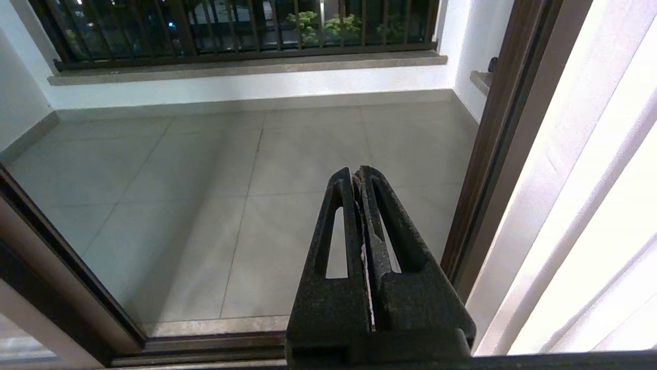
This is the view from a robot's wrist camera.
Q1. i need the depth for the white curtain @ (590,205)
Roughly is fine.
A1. 14 in.

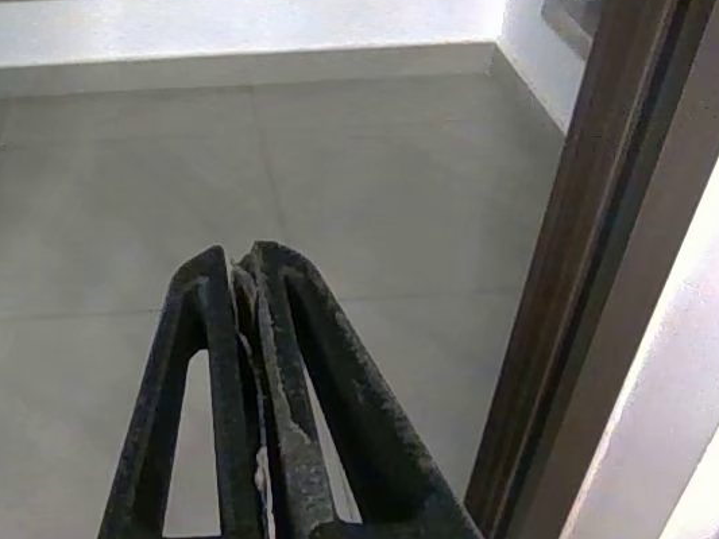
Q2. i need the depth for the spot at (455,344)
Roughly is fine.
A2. 57 in.

